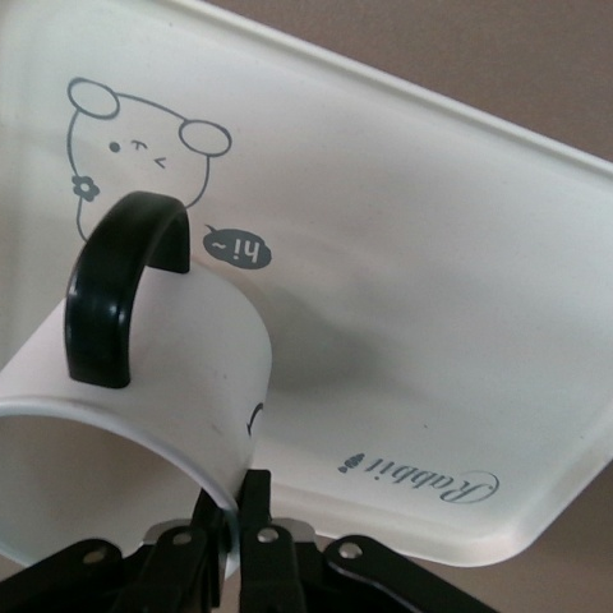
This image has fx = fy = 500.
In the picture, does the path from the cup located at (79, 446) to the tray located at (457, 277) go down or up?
Up.
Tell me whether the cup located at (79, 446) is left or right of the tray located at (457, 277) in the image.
Left.
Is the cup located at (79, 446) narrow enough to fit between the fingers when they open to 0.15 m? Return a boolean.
True
